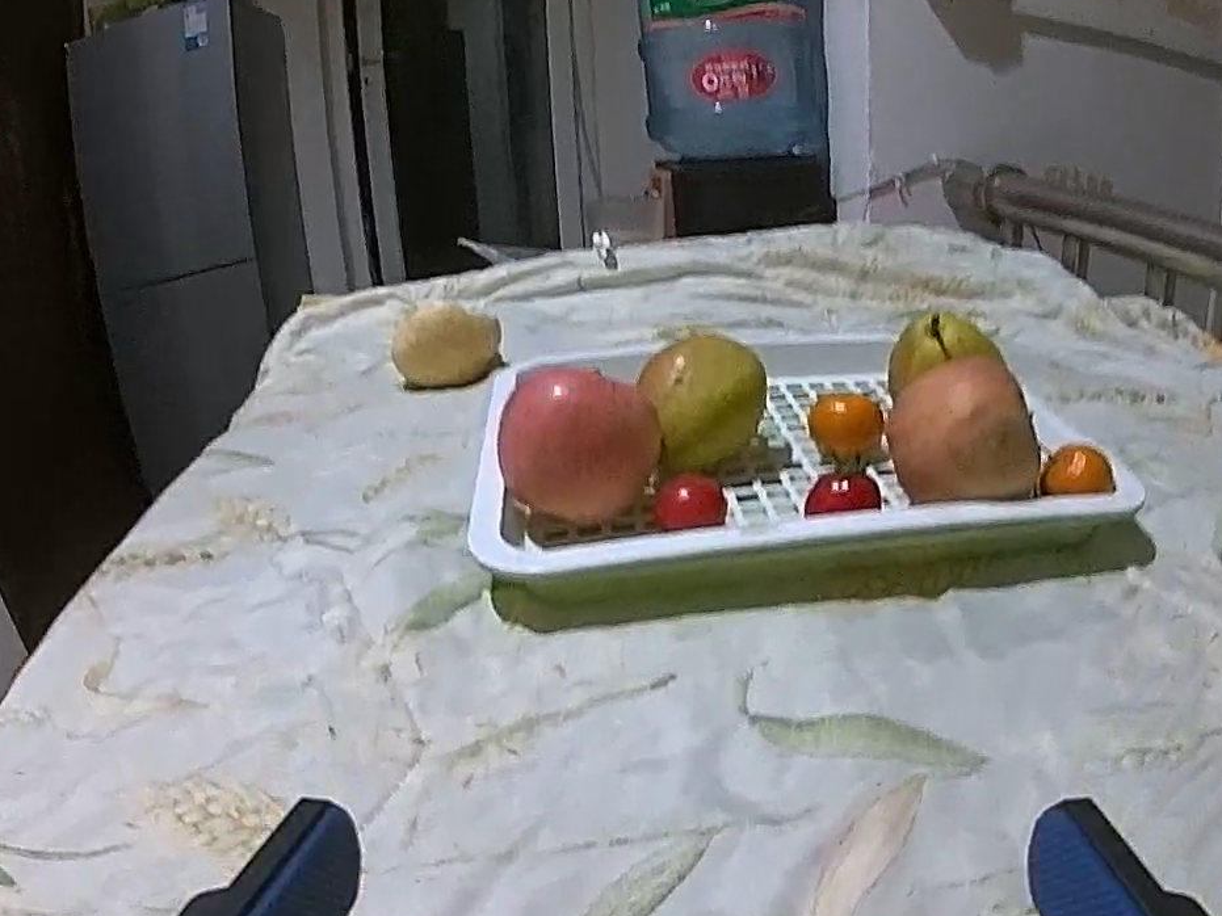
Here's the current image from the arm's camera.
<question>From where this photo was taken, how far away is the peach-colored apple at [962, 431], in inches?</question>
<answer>12.9 in.</answer>
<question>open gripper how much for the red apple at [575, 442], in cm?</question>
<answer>7.0 cm.</answer>
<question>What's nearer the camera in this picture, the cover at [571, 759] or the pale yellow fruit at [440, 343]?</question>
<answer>The cover.</answer>
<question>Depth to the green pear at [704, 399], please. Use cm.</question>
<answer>38.7 cm.</answer>
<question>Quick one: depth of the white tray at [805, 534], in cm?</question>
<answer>31.5 cm.</answer>
